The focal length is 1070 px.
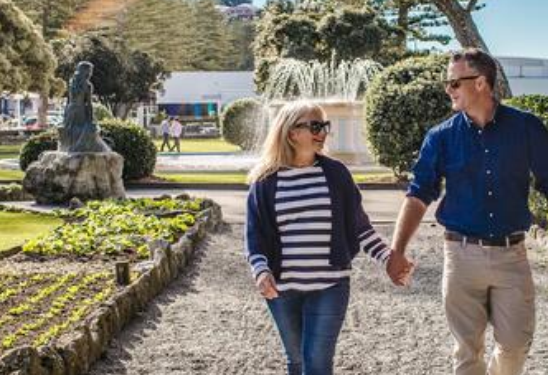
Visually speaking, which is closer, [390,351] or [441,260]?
[390,351]

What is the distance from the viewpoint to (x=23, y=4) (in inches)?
2482

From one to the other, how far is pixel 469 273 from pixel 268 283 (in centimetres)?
85

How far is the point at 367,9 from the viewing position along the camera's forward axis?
50.1 meters

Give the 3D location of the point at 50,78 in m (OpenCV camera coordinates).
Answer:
(-9.16, -4.47, 44.57)

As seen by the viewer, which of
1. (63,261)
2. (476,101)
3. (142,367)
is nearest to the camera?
(476,101)

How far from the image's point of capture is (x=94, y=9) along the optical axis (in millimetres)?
66900

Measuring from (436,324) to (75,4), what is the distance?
197 ft

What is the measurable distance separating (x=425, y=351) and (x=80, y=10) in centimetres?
6181

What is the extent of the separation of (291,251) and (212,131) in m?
53.1

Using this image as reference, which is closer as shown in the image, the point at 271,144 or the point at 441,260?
the point at 271,144

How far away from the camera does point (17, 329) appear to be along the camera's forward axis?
7401 mm

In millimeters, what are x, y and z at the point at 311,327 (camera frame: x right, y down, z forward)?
(161, 606, 4633)

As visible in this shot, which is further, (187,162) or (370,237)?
(187,162)

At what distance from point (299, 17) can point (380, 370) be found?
47.1 metres

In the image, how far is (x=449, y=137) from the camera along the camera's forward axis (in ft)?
14.9

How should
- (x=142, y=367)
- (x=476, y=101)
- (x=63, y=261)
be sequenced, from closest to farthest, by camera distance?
(x=476, y=101) < (x=142, y=367) < (x=63, y=261)

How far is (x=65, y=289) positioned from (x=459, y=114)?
5254 mm

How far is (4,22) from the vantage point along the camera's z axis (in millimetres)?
42321

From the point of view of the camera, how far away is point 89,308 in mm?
7848

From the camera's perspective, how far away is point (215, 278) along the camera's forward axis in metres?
10.1

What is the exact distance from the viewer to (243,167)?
28.7 meters

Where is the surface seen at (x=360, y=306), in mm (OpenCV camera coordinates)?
(699, 958, 8627)
